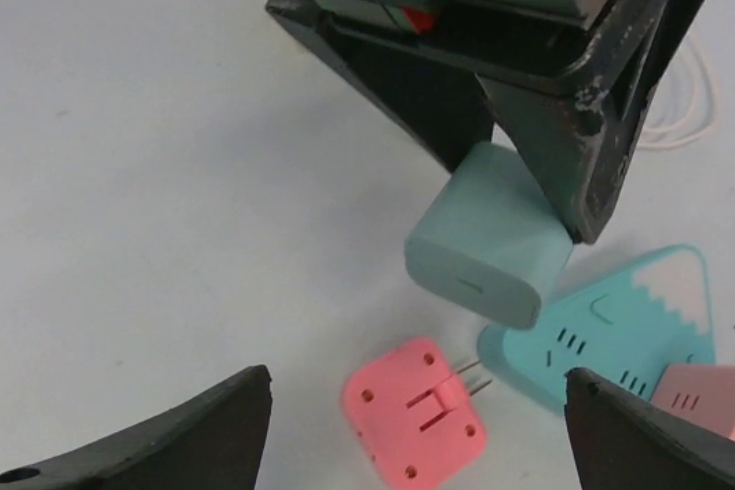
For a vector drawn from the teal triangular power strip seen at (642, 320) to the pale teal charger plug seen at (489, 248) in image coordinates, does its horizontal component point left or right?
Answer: left
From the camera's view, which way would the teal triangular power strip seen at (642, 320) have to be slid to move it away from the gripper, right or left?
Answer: right
